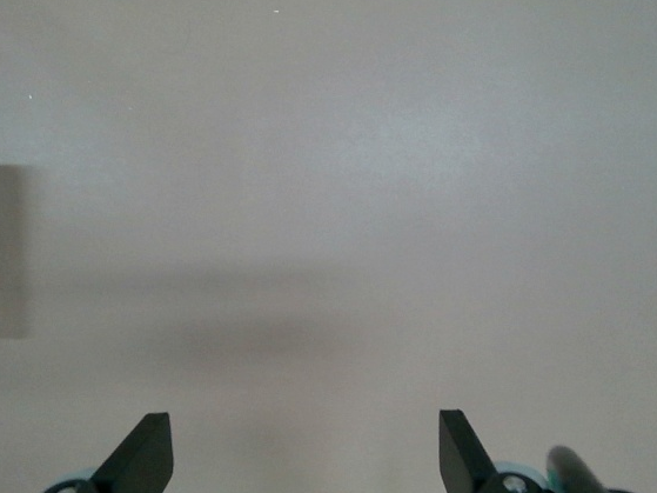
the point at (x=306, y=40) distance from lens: 62 centimetres
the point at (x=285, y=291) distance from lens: 66 centimetres
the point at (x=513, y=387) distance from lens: 66 centimetres
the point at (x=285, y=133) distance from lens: 63 centimetres
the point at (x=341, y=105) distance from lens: 63 centimetres
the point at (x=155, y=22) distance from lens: 63 centimetres
